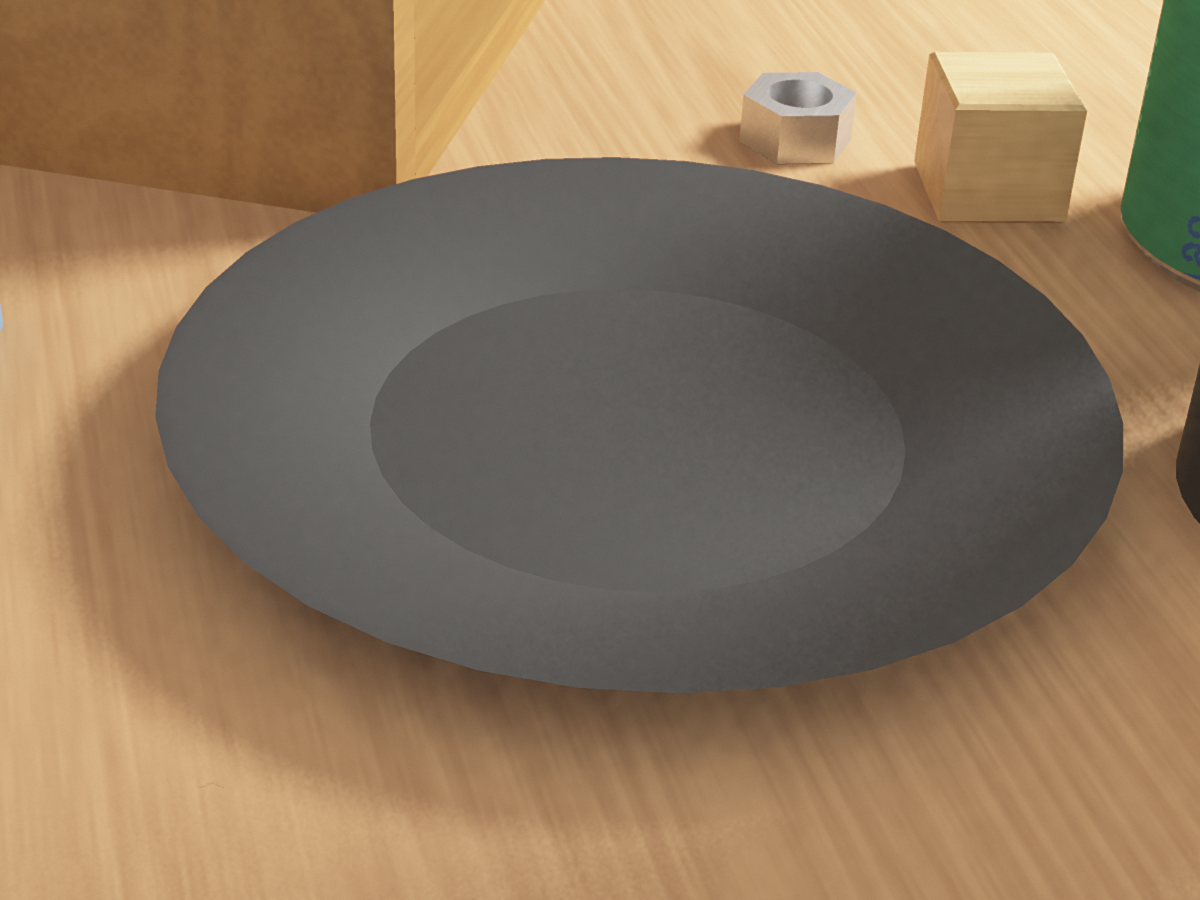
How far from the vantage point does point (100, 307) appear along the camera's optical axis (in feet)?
1.497

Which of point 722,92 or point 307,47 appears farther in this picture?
point 722,92

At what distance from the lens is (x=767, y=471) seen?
408mm

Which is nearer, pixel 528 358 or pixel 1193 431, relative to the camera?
pixel 1193 431

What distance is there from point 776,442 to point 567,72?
18.7 cm

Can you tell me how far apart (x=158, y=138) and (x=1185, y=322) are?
9.59 inches

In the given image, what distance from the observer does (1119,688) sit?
36.5 centimetres

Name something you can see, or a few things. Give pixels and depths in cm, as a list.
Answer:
- plate [639,424]: 42.0 cm
- block [999,137]: 49.1 cm

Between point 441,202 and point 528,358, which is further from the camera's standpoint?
point 441,202

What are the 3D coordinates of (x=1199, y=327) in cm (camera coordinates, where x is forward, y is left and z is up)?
(46.9, -13.6, 2.8)

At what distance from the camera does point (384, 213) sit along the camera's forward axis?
1.529 ft

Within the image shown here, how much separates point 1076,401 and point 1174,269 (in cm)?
8.3

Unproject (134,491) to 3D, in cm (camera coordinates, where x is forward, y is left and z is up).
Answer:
(40.1, 9.0, -0.8)

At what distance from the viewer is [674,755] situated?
13.64 inches

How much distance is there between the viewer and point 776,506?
0.399m

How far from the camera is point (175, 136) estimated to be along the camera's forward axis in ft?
1.618

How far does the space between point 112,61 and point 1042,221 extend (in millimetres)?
226

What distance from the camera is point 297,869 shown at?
322 millimetres
